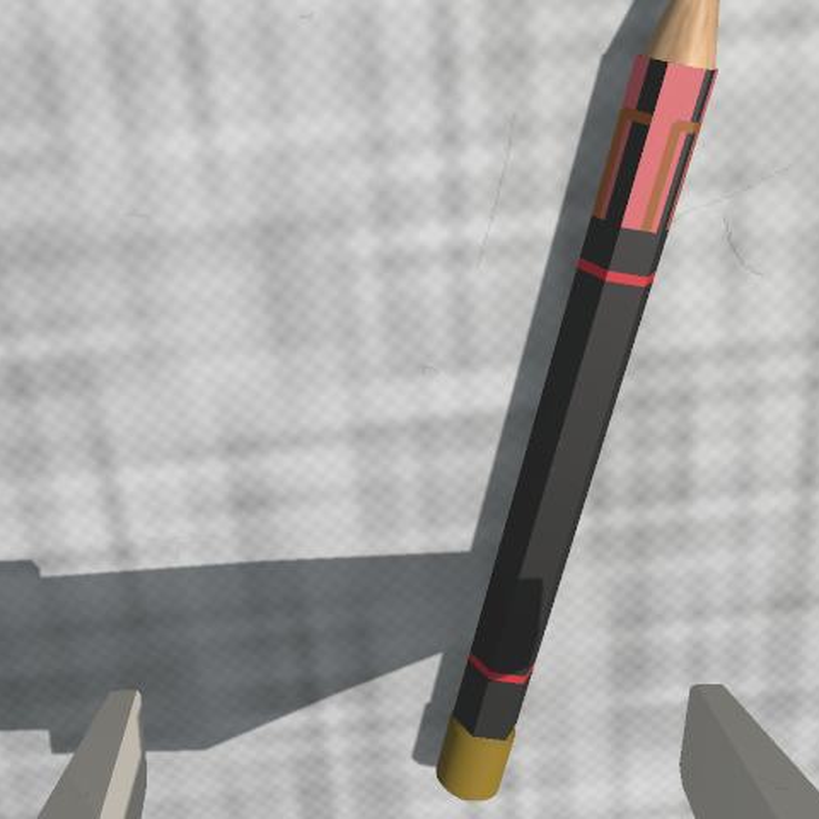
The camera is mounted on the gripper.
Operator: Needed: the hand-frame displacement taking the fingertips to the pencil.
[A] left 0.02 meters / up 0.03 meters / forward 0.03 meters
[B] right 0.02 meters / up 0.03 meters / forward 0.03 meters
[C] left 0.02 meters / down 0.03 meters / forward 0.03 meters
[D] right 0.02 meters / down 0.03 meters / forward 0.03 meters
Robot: [B] right 0.02 meters / up 0.03 meters / forward 0.03 meters
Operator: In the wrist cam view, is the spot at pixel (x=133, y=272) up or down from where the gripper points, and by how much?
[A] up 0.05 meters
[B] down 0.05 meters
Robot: [A] up 0.05 meters
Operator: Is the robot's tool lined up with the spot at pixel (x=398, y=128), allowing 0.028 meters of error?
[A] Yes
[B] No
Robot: [B] No
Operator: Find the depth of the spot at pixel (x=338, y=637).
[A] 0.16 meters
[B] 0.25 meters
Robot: [A] 0.16 meters
